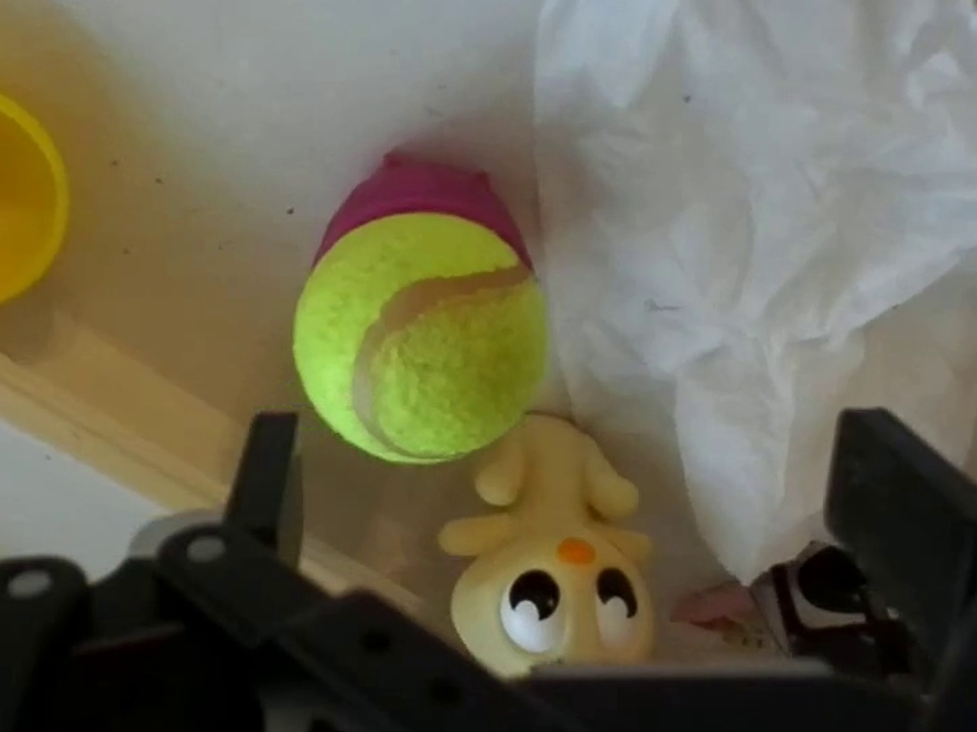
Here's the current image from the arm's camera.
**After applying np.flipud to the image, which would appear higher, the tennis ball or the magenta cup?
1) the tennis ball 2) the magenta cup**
1

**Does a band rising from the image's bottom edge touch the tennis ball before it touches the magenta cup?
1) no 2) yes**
2

